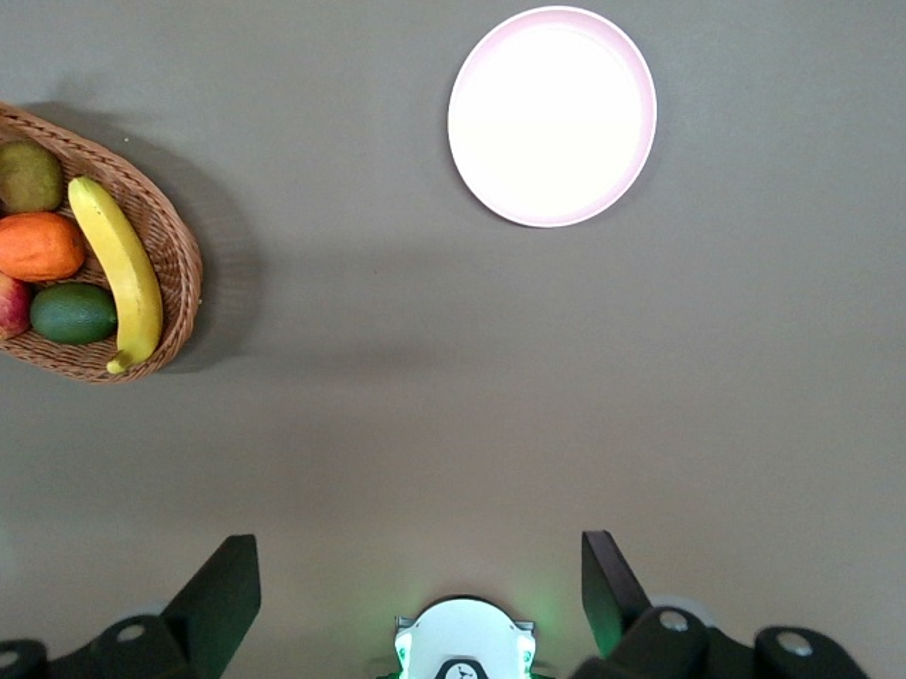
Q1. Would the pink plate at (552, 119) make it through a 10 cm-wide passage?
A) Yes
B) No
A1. B

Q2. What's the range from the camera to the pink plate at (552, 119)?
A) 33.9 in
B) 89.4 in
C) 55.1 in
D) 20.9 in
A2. D

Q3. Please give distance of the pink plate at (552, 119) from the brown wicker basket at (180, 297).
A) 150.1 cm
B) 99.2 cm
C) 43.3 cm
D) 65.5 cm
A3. C

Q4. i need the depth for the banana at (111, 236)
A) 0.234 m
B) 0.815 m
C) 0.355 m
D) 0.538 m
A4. D

